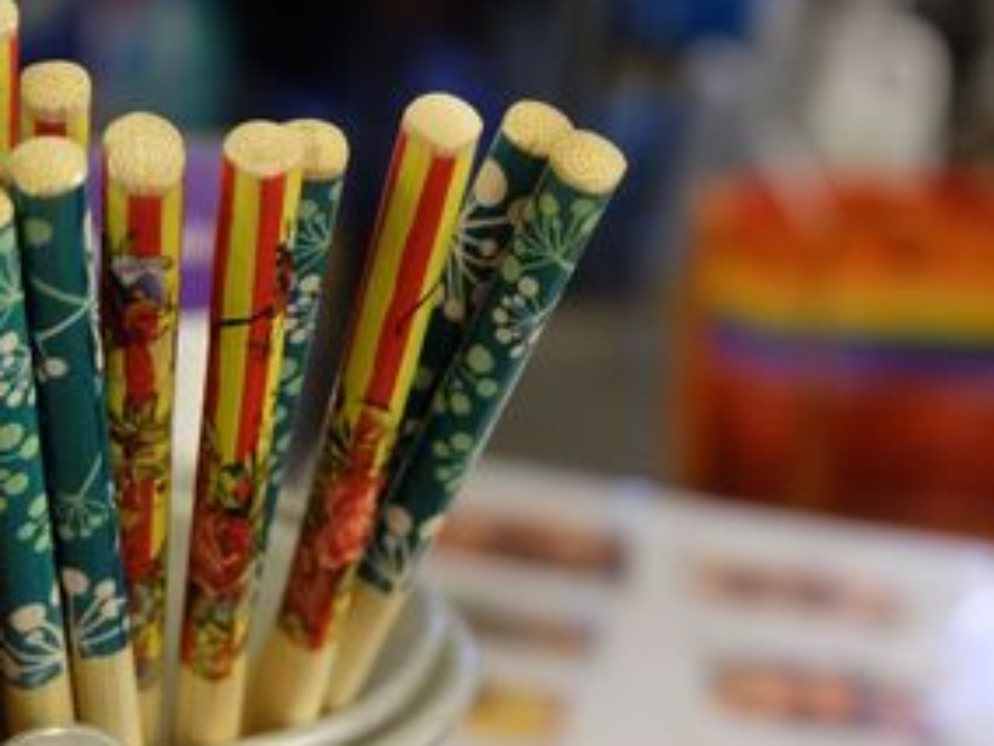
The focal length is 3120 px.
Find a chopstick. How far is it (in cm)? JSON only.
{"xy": [369, 397], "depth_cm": 30.3}
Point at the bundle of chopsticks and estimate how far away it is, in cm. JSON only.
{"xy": [12, 387], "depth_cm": 27.8}
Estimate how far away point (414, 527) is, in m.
0.31
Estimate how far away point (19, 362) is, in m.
0.28
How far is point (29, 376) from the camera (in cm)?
28.0
